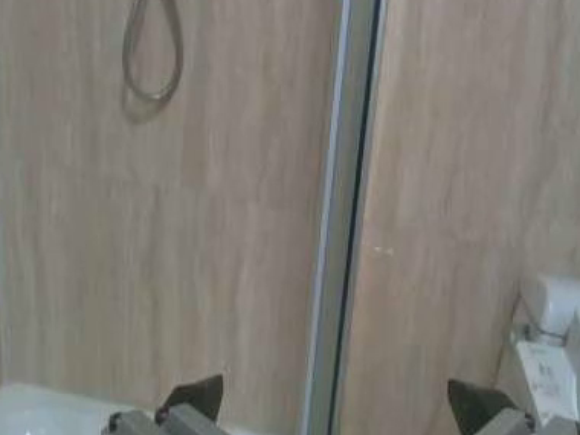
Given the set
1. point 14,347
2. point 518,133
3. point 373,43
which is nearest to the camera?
point 373,43

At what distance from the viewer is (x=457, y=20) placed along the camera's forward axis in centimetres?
104.0

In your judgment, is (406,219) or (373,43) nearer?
(373,43)

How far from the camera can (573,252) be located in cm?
110.7

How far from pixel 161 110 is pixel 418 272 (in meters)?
0.655

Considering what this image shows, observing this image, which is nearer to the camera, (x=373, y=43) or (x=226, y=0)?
(x=373, y=43)

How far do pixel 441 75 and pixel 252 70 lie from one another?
1.349 ft

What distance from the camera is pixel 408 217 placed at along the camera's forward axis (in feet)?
3.715

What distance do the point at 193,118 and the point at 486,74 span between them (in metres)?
0.648

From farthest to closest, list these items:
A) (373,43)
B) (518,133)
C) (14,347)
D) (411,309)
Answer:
(14,347) > (411,309) > (518,133) > (373,43)

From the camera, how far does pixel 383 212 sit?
1.138 metres

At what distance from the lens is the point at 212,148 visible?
1.151 metres

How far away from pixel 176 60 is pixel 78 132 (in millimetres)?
268

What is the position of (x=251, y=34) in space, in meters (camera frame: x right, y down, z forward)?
(-0.083, -0.298, 1.092)

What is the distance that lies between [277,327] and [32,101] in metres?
0.688

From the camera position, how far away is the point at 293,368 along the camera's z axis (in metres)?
1.217

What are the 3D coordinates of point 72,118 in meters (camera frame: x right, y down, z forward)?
(-0.498, -0.171, 1.173)

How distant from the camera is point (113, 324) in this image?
1.267m

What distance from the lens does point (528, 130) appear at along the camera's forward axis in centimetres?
106.8

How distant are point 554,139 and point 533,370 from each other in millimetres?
405

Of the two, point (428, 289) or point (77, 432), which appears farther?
point (77, 432)

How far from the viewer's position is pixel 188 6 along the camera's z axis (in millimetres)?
1096

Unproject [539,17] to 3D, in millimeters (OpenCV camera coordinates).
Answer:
(521, -313, 1022)
